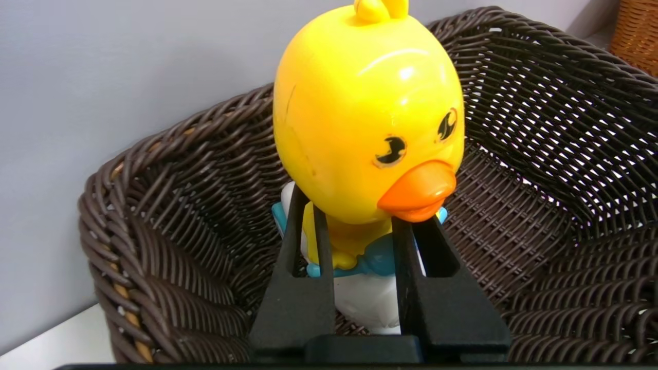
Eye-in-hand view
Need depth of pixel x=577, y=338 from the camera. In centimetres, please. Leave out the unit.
14.4

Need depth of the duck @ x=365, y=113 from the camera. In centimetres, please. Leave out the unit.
7.5

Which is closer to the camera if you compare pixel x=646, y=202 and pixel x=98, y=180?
pixel x=98, y=180

